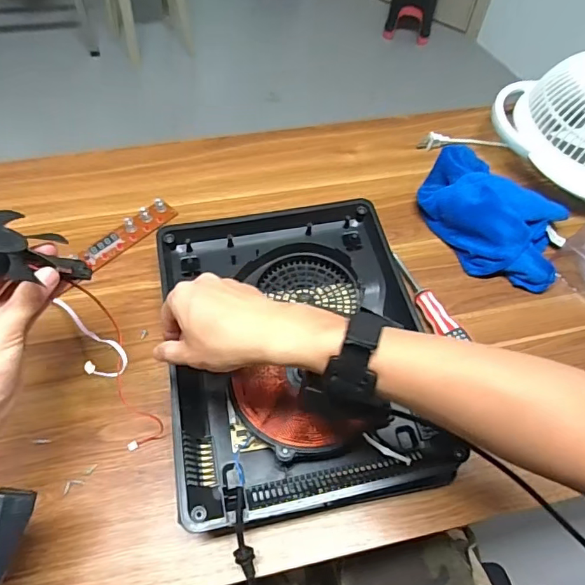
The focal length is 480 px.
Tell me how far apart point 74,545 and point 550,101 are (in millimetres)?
806

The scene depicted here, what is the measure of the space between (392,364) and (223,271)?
0.314 metres

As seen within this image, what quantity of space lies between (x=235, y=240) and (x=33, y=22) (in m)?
2.142

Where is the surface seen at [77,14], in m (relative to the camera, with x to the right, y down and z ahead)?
(-0.911, -1.175, 2.053)

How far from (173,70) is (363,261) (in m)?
2.064

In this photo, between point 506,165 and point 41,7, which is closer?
point 506,165

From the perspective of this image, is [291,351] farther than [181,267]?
No

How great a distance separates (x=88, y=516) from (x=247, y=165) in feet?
1.654

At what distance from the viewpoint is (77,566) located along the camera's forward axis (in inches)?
17.35

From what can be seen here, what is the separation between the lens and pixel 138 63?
2.151 meters

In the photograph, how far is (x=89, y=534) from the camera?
0.456 m

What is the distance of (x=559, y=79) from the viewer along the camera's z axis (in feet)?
2.294

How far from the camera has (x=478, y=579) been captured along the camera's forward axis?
599 millimetres

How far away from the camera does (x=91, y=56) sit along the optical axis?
221.5 cm

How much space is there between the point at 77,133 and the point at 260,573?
7.866 feet

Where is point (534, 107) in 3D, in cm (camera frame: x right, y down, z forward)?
(36.4, -27.8, 72.9)

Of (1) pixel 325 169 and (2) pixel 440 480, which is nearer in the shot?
(2) pixel 440 480

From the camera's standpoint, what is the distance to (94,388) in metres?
0.532

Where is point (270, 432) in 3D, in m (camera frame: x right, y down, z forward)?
(-0.021, 0.133, 0.459)

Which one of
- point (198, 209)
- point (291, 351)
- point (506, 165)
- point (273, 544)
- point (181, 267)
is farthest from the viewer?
point (506, 165)

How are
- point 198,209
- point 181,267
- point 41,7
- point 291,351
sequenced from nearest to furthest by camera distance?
point 291,351 → point 181,267 → point 198,209 → point 41,7

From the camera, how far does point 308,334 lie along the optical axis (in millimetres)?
330

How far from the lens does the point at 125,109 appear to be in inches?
91.94
